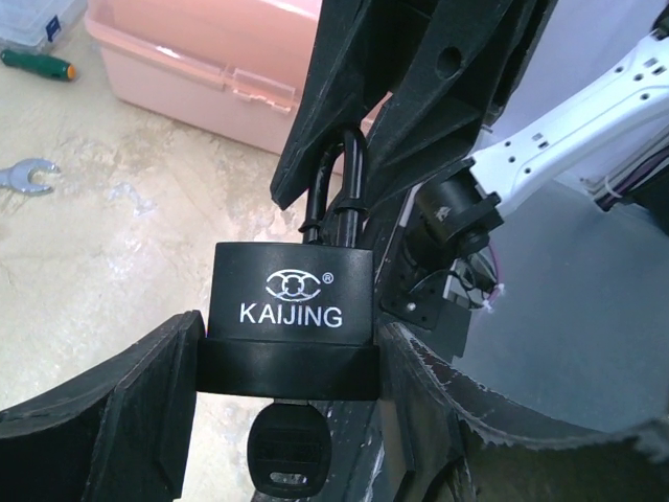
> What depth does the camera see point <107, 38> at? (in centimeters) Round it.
Point <107, 38> sits about 48 centimeters away.
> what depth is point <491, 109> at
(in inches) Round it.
Its depth is about 7 inches.
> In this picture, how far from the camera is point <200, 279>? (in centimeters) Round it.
I'd estimate 49 centimeters.
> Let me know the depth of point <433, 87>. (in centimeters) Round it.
15 centimeters or so.
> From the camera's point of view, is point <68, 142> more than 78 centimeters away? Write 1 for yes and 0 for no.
0
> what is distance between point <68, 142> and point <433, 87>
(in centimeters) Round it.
Roughly 52 centimeters in a straight line.
